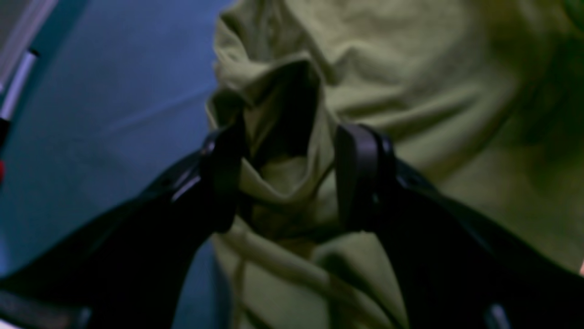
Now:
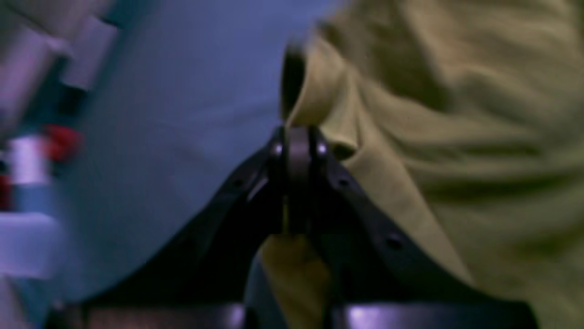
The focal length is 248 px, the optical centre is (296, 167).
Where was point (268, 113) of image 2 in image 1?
[168, 106]
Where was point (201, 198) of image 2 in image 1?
[112, 202]
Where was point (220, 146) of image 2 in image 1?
[126, 147]
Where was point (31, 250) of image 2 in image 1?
out of view
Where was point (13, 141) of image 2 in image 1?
out of view
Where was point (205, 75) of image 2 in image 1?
[105, 78]
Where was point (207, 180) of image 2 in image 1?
[117, 183]
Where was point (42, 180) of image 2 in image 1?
out of view
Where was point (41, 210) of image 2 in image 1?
out of view
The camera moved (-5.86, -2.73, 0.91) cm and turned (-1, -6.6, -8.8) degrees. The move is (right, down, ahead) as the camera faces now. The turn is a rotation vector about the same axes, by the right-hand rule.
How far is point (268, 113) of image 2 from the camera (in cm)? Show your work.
In image 1: (168, 106)
Lens distortion: small
Without the rotation = (168, 106) rotated by (1, 6.6, 8.8) degrees = (212, 88)
Disparity in x = 212 - 268 = -56 px
Pixels from centre = 212 - 296 = -84 px
Depth = (focal length · move right - pixels from centre · move ahead) / disparity = (248 · (-5.86) - (-84) · 0.91) / (-56) = (-1453.28 - (-76.44)) / (-56) = -1376.84 / (-56) = 24.6 cm
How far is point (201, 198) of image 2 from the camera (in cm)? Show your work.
In image 1: (112, 202)
Lens distortion: small
Without the rotation = (112, 202) rotated by (1, 6.6, 8.8) degrees = (151, 171)
Disparity in x = 151 - 201 = -50 px
Pixels from centre = 151 - 296 = -145 px
Depth = (focal length · move right - pixels from centre · move ahead) / disparity = (248 · (-5.86) - (-145) · 0.91) / (-50) = (-1453.28 - (-131.95)) / (-50) = -1321.33 / (-50) = 26.4 cm
